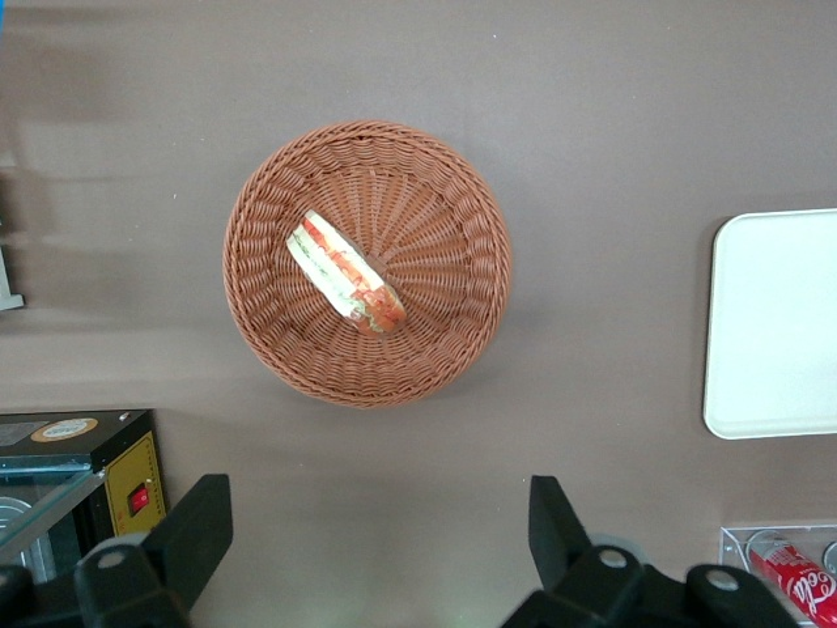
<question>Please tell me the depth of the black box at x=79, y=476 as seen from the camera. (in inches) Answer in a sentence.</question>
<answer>The distance between the lens and the black box at x=79, y=476 is 19.0 inches.</answer>
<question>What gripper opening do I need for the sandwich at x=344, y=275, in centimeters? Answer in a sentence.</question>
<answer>The sandwich at x=344, y=275 is roughly 4.8 centimeters across.</answer>
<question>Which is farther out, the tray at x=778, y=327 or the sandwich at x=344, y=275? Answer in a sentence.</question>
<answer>Between the tray at x=778, y=327 and the sandwich at x=344, y=275, the more distant from the lens is the tray.</answer>
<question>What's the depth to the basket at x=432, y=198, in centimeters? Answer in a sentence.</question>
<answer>The basket at x=432, y=198 sits 54.4 centimeters from the camera.</answer>
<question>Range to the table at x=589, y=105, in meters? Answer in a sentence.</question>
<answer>The estimated depth of the table at x=589, y=105 from the camera is 0.534 meters.</answer>
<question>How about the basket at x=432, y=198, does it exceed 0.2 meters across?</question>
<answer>yes</answer>
